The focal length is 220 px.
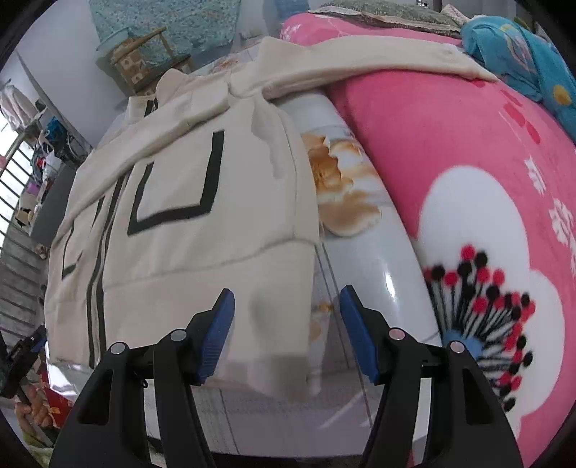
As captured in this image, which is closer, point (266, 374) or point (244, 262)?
point (266, 374)

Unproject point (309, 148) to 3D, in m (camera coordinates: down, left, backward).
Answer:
(-0.074, -0.020, -0.173)

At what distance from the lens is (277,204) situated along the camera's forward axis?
5.57 inches

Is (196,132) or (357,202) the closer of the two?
(357,202)

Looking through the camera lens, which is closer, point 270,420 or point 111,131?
point 270,420

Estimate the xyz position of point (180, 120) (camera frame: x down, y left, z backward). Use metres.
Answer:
(-0.158, 0.142, -0.244)

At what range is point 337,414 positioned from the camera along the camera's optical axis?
8.8 centimetres

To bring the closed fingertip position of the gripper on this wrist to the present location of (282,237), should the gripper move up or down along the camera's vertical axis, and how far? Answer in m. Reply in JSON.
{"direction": "up", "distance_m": 0.037}

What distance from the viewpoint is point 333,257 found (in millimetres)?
128

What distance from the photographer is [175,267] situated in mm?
151

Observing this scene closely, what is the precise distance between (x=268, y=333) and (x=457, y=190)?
0.494 feet

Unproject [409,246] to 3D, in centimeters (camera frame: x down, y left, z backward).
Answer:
(0.5, -7.8, -12.5)

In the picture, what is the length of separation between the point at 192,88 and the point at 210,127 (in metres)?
0.202

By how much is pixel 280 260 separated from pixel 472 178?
145 millimetres

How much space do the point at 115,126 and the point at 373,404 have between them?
0.779m

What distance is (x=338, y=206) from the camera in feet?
0.469

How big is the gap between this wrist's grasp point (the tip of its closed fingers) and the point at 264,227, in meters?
0.046

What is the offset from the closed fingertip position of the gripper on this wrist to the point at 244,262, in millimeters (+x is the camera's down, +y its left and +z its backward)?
(-21, 27, -6)

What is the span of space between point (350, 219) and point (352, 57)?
0.832 feet

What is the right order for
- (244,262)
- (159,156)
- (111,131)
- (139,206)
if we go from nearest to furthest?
(244,262), (139,206), (159,156), (111,131)

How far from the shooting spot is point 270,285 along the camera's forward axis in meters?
0.121

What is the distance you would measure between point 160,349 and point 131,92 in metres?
2.157

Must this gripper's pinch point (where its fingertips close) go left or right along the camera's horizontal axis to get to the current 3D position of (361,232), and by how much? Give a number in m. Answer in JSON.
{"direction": "right", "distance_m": 0.045}

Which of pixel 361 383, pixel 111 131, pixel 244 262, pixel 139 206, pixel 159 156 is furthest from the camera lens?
pixel 111 131

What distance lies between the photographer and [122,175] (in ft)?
0.838

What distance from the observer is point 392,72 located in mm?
189

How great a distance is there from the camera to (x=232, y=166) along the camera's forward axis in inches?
7.09
